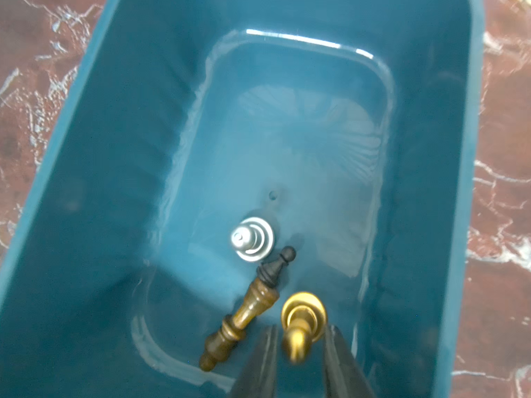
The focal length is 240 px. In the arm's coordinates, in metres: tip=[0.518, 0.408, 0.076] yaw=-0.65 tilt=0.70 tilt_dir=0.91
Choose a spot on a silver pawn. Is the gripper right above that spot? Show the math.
Silver pawn: pixel (252, 238)
Spot straight below the gripper: (299, 330)
Offset right in the picture ≈ -0.027 m
Offset up in the picture ≈ 0.040 m
Picture right, in the arm's axes = (cos(yaw), sin(yaw)) = (cos(-0.65), sin(-0.65)) = (0.796, -0.605)
Picture up, in the arm's axes = (-sin(yaw), cos(yaw)) = (0.605, 0.796)
Move = offset right × picture right + offset up × picture up = -0.027 × (0.796, -0.605) + 0.040 × (0.605, 0.796) = (0.003, 0.048) m
Target = tip + move = (0.518, 0.408) + (0.003, 0.048) = (0.521, 0.456) m
Length of the move = √(0.003² + 0.048²) = 0.048 m
Lined up (within 0.02 m)? 0.048 ≥ 0.02, so no
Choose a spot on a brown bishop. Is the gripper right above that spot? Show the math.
Brown bishop: pixel (242, 316)
Spot straight below the gripper: (299, 330)
Offset right in the picture ≈ -0.032 m
Offset up in the picture ≈ 0.001 m
Picture right, in the arm's axes = (cos(yaw), sin(yaw)) = (cos(-0.65), sin(-0.65)) = (0.796, -0.605)
Picture up, in the arm's axes = (-sin(yaw), cos(yaw)) = (0.605, 0.796)
Move = offset right × picture right + offset up × picture up = -0.032 × (0.796, -0.605) + 0.001 × (0.605, 0.796) = (-0.025, 0.020) m
Target = tip + move = (0.518, 0.408) + (-0.025, 0.020) = (0.493, 0.428) m
Length of the move = √((-0.025)² + 0.020²) = 0.032 m
Lined up (within 0.02 m)? 0.032 ≥ 0.02, so no
